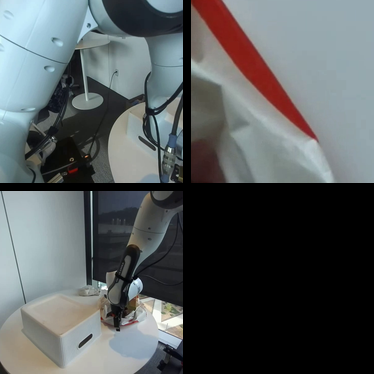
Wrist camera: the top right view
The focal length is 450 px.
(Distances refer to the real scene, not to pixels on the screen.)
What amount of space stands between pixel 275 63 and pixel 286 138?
0.157 ft

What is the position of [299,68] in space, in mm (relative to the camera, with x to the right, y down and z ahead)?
(6, -9, 180)

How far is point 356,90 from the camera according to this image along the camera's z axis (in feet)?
0.595

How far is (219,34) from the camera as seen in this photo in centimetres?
15.6

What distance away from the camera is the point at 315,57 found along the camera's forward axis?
18.0cm

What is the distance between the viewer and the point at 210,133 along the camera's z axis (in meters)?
0.140

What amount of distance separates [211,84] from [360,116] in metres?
0.072

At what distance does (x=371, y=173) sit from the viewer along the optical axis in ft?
0.605

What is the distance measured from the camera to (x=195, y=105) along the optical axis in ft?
0.443

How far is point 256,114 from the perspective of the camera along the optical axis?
0.138 m

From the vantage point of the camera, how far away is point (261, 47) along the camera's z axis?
0.180m

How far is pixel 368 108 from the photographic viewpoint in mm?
182

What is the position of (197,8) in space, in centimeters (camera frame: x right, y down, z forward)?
(-2.9, -2.8, 15.4)

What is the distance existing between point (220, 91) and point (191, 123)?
13 mm

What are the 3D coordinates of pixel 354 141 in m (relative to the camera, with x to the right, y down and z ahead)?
(0.029, 0.021, 0.183)
